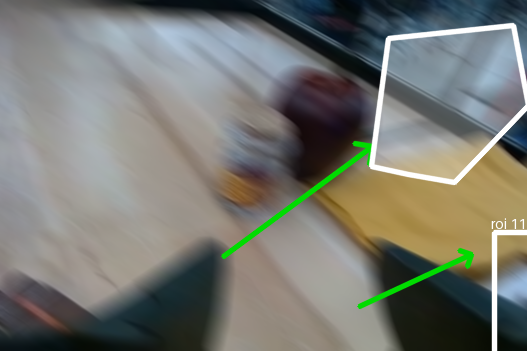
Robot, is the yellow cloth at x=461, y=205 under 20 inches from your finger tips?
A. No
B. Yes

B. Yes

